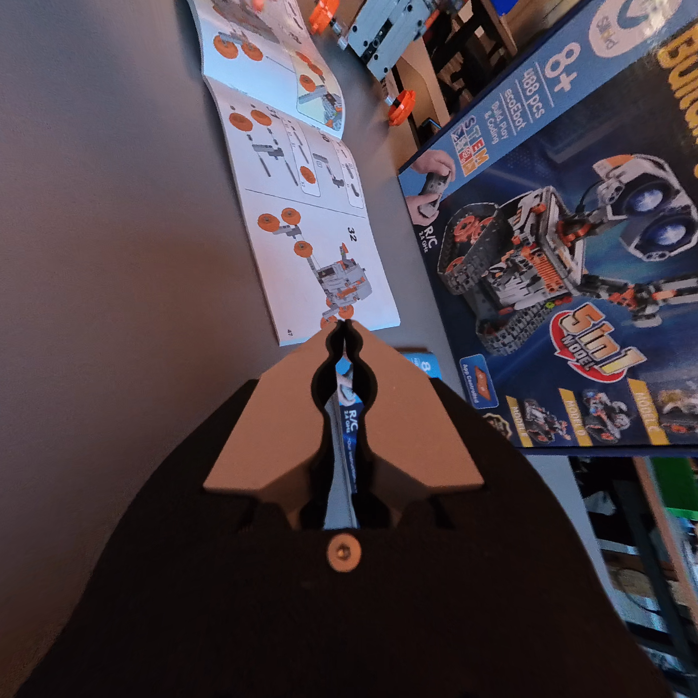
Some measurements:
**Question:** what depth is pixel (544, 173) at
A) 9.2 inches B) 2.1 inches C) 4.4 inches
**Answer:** A)

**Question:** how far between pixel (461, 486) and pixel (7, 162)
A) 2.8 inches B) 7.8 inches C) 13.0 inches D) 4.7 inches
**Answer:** B)

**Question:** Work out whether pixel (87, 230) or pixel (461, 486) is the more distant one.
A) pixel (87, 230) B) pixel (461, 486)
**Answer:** A)

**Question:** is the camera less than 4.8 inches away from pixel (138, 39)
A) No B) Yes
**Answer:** A)

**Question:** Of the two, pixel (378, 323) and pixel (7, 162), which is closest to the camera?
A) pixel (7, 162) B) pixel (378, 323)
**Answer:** A)

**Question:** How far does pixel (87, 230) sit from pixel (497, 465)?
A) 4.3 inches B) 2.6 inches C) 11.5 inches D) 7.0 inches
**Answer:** D)

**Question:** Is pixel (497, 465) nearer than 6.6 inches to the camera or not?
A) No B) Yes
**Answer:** B)

